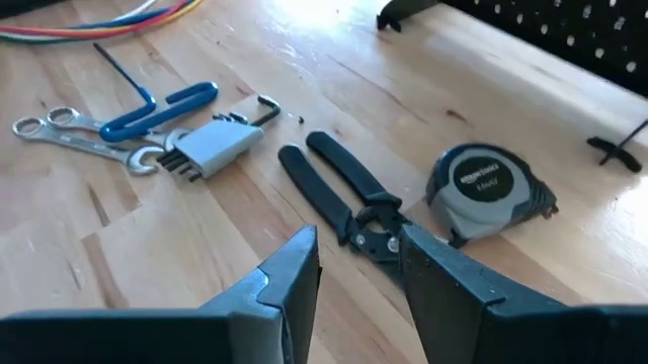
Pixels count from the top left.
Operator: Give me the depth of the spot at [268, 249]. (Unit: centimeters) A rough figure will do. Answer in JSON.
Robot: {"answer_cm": 21}
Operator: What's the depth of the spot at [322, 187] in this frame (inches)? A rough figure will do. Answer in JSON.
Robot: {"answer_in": 9}
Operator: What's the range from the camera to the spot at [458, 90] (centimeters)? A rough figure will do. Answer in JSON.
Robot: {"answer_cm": 30}
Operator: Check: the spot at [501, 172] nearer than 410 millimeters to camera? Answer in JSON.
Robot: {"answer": true}
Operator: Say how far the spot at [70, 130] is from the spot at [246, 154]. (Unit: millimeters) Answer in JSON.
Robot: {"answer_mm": 165}
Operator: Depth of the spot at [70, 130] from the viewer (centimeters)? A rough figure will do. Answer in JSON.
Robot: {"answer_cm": 29}
